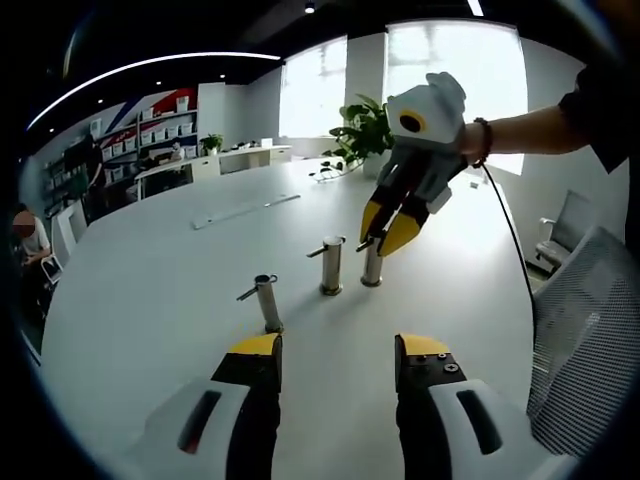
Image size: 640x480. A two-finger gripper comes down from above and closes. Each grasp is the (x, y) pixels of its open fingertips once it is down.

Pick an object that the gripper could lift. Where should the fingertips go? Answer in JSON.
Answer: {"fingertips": [[305, 262], [356, 273]]}

